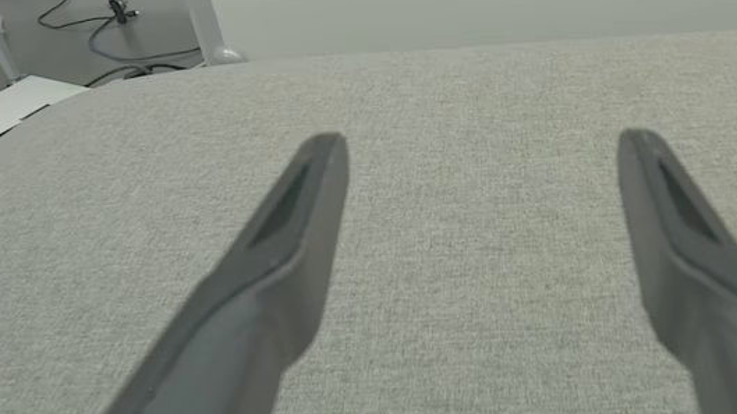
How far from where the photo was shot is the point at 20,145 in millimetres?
424

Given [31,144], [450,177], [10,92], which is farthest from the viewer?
[10,92]

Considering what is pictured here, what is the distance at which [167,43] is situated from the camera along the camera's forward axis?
1.402 m

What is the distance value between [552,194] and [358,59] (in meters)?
0.191

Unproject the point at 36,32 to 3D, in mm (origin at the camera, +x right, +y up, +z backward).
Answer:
(-720, 383, -1533)

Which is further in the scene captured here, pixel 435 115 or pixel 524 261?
pixel 435 115

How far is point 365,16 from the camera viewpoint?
55.8 cm

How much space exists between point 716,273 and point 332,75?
1.141 ft

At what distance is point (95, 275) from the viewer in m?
0.306

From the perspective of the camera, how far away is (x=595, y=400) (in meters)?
0.212

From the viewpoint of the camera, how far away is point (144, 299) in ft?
0.945

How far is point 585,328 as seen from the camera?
0.231 metres

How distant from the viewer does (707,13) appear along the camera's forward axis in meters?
0.524

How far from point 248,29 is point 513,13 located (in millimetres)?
223

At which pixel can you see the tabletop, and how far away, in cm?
(459, 409), 22.1 cm

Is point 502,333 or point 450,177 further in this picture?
point 450,177

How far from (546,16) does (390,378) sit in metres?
0.399

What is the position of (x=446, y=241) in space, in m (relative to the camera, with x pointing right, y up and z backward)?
(0.032, -0.014, -0.276)
